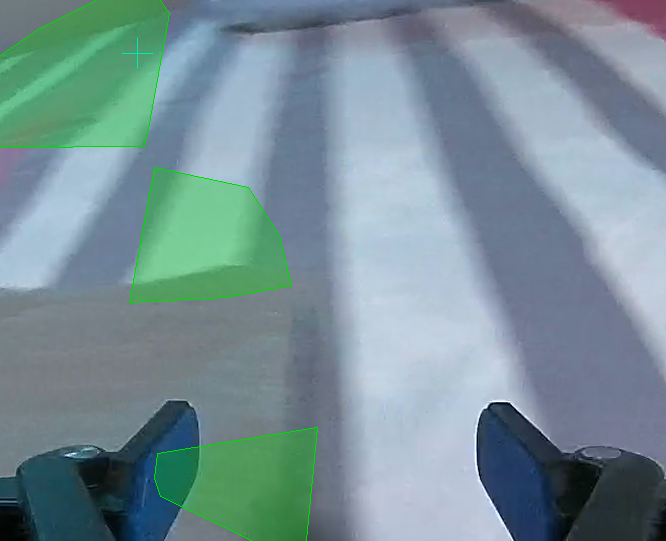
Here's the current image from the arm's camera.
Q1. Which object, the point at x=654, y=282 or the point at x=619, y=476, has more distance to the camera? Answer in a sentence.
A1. It would be the point at x=654, y=282.

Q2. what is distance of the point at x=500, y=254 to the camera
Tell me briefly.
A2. 0.301m, roughly.

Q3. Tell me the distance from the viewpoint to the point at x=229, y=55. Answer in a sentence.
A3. The depth is 0.723m.

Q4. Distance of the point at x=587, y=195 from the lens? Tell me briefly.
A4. Roughly 0.335m.

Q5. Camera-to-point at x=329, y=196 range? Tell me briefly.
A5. Roughly 0.383m from the viewpoint.

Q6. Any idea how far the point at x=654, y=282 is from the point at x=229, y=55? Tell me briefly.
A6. Roughly 0.556m in a straight line.

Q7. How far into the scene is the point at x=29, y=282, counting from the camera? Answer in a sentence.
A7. The camera is 0.355m from the point at x=29, y=282.

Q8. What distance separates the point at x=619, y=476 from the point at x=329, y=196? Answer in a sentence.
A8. It comes to 0.306m.

